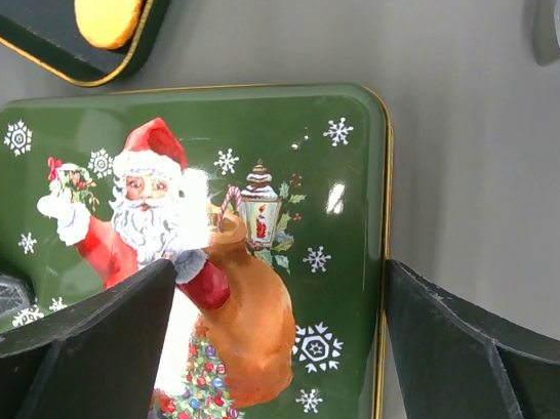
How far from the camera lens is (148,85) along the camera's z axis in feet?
0.718

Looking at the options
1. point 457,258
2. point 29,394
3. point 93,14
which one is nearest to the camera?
point 29,394

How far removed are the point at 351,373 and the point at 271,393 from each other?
0.030m

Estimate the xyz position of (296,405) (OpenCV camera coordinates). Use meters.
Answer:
(0.006, 0.069, 0.139)

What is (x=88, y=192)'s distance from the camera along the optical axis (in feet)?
0.513

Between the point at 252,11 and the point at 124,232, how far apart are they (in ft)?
0.403

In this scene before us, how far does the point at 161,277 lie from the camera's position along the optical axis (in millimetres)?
131

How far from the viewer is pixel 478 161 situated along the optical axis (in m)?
0.172

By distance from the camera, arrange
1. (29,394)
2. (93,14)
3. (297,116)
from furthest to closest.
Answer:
(93,14) → (297,116) → (29,394)

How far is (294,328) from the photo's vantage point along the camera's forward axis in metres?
0.136

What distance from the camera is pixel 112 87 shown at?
226 millimetres

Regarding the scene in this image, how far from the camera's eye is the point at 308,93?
130mm

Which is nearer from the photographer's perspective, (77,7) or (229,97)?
(229,97)

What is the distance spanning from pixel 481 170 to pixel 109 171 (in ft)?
0.501

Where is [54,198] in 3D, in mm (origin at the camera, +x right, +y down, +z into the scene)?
(-93, -5, 167)

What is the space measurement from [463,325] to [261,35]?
16.3cm

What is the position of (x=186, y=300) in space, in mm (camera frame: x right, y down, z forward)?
(-34, 33, 145)

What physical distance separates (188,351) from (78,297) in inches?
2.17

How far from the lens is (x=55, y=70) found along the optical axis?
0.209 metres

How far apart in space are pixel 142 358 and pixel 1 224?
11.3 cm

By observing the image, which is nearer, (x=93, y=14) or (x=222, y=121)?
(x=222, y=121)

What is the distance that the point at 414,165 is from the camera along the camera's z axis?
18.0 cm

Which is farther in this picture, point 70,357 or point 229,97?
point 229,97
